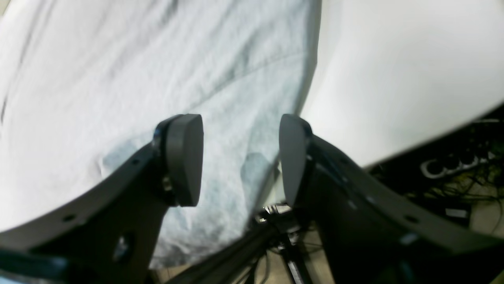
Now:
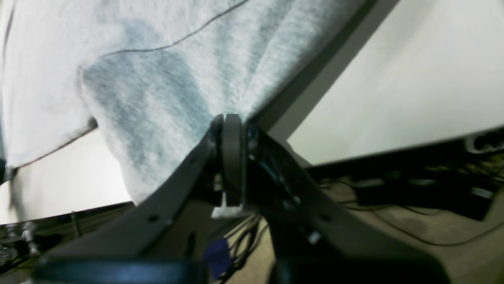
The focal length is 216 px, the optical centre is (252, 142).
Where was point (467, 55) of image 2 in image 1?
[346, 131]
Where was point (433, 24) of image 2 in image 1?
[326, 115]
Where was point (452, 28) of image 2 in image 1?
[335, 117]
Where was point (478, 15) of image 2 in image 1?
[346, 110]
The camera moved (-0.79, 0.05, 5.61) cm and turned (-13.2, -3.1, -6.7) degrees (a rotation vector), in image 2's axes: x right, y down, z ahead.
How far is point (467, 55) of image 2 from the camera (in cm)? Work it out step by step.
In image 1: (346, 131)
Lens distortion: small
With the camera's turn undone = (346, 131) rotated by (13.2, 3.1, 6.7) degrees = (367, 91)
Disparity in x = 367 − 467 = -100 px
Pixels from centre = 367 − 252 = 115 px
Depth = (focal length × move right − pixels from centre × move ahead) ÷ disparity = (216 × (-0.79) − 115 × 5.61) ÷ (-100) = (-170.64 − 645.15) ÷ (-100) = -815.79 ÷ (-100) = 8.2 cm
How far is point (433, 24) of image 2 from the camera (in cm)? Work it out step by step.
In image 1: (326, 115)
Lens distortion: small
With the camera's turn undone = (326, 115) rotated by (13.2, 3.1, 6.7) degrees = (350, 71)
Disparity in x = 350 − 433 = -83 px
Pixels from centre = 350 − 252 = 98 px
Depth = (focal length × move right − pixels from centre × move ahead) ÷ disparity = (216 × (-0.79) − 98 × 5.61) ÷ (-83) = (-170.64 − 549.78) ÷ (-83) = -720.42 ÷ (-83) = 8.7 cm
